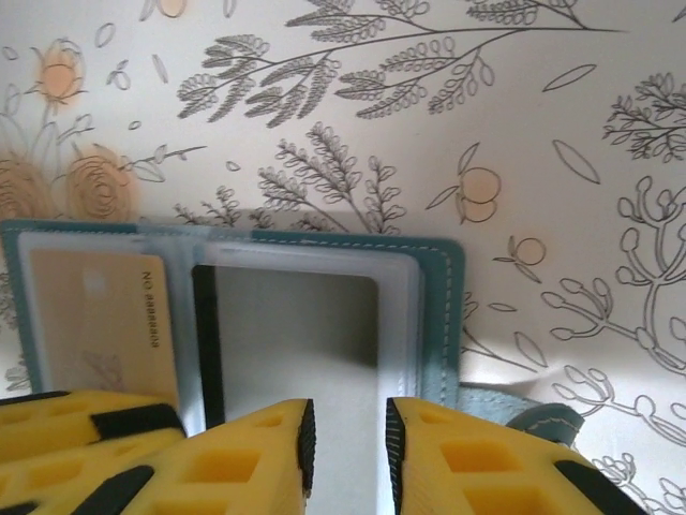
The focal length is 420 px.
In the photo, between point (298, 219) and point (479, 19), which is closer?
point (479, 19)

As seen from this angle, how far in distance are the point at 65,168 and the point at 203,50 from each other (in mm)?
65

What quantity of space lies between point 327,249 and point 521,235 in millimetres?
48

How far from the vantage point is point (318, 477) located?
122 millimetres

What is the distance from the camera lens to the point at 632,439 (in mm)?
104

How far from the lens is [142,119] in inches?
5.00

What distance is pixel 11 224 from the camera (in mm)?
149

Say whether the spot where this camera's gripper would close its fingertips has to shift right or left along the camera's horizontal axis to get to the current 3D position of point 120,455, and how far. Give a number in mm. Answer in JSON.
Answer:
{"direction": "left", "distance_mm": 53}

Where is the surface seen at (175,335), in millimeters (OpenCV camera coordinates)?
(-53, 24, 129)

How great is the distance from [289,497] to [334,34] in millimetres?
102

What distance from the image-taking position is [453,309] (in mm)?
106

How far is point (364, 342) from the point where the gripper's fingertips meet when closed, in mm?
20

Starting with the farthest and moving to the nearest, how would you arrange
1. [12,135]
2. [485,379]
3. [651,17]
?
[12,135], [485,379], [651,17]

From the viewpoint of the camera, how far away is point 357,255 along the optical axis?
105mm

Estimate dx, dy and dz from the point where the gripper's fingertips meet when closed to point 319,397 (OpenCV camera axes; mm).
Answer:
(-8, 3, 22)

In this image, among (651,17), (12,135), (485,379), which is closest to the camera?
(651,17)

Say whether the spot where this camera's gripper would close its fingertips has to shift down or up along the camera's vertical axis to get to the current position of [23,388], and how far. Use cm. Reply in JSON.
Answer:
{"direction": "down", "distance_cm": 1.9}

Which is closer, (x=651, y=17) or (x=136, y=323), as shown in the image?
(x=651, y=17)

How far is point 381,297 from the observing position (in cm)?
10.5

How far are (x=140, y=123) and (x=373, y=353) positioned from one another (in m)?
0.098

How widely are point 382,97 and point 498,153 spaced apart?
32 mm

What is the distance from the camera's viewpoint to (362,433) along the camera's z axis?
0.113 metres

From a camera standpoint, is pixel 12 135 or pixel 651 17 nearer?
pixel 651 17

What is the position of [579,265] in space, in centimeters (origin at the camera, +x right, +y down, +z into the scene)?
(5.6, 0.2, 10.0)

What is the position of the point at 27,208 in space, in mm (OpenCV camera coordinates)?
(-115, -17, 149)

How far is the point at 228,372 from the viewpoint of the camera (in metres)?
0.124
